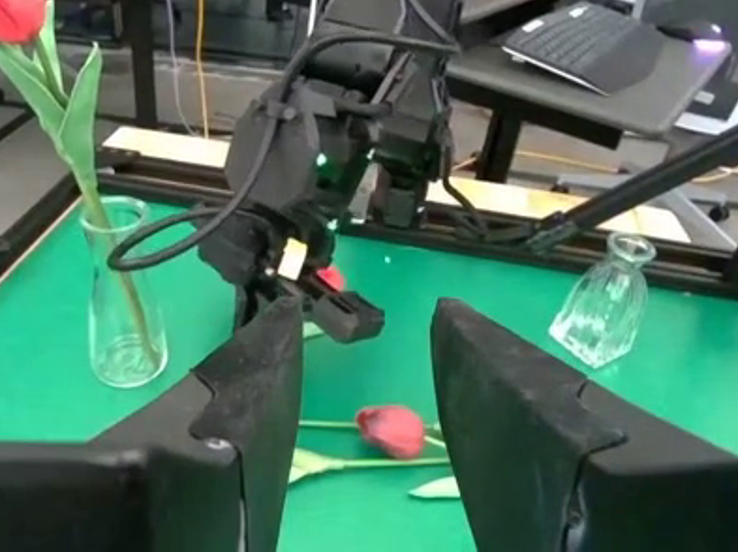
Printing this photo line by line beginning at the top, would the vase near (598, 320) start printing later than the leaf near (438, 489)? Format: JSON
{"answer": "no"}
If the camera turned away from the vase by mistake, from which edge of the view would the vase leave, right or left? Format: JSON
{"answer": "right"}
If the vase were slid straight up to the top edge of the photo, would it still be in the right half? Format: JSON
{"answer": "yes"}
